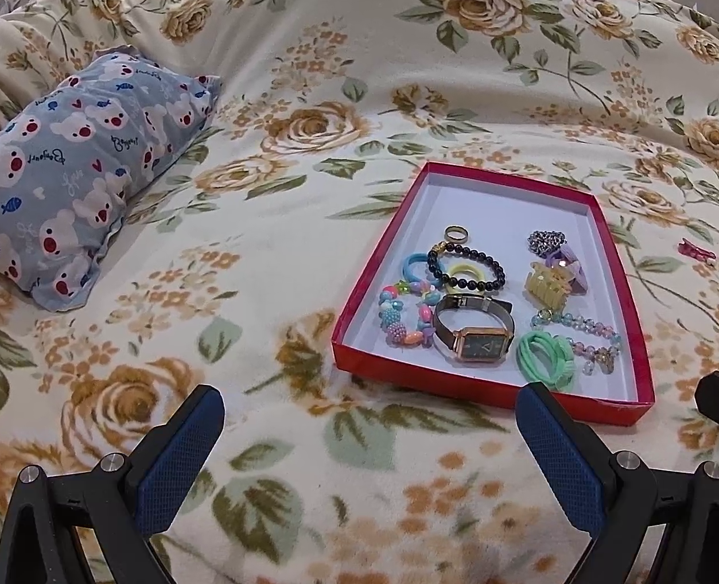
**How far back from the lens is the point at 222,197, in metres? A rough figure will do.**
The camera is 0.48 metres from the point at 222,197.

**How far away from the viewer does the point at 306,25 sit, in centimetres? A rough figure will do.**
51 centimetres from the camera.

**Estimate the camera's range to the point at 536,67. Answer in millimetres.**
It's roughly 492 millimetres from the lens.

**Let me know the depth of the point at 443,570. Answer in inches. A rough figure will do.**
5 inches from the camera.

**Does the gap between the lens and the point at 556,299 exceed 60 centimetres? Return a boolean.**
false

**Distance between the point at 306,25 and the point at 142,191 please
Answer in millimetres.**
About 424 millimetres apart.

